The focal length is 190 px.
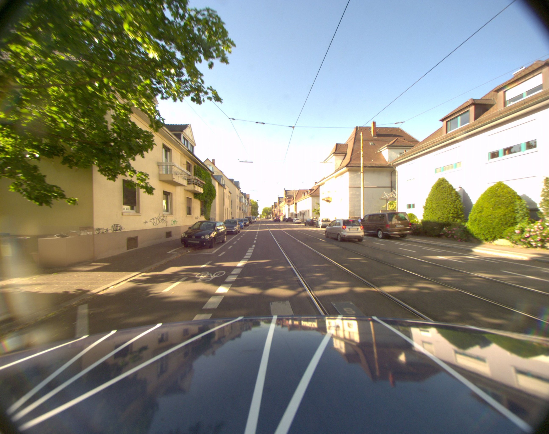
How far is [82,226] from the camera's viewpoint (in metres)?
7.10

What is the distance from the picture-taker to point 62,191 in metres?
7.01

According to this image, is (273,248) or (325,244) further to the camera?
(325,244)

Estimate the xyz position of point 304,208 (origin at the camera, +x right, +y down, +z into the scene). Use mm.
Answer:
(8331, -3006, 55960)

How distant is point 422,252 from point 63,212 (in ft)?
49.4

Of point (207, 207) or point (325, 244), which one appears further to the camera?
point (207, 207)

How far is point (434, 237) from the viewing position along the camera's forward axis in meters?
13.6

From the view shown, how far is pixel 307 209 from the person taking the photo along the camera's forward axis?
52.3 metres

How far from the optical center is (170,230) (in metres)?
13.2

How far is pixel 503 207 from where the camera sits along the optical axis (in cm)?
987

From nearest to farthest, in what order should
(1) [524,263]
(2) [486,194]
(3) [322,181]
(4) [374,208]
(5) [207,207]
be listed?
(1) [524,263]
(2) [486,194]
(5) [207,207]
(4) [374,208]
(3) [322,181]

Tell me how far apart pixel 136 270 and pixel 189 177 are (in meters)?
12.1

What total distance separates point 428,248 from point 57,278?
50.8 ft

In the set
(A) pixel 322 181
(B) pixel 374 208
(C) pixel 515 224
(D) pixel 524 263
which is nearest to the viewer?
(D) pixel 524 263

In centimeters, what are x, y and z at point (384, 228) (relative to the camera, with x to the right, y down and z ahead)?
(779, 66, 1381)

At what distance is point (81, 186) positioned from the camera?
23.2 feet

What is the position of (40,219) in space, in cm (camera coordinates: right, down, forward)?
(-853, 0, 699)

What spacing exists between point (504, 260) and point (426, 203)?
7.52 m

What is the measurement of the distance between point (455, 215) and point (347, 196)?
15.3 m

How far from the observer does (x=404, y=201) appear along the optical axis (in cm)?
1919

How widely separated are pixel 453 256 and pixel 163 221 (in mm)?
15273

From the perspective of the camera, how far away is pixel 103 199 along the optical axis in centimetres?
767
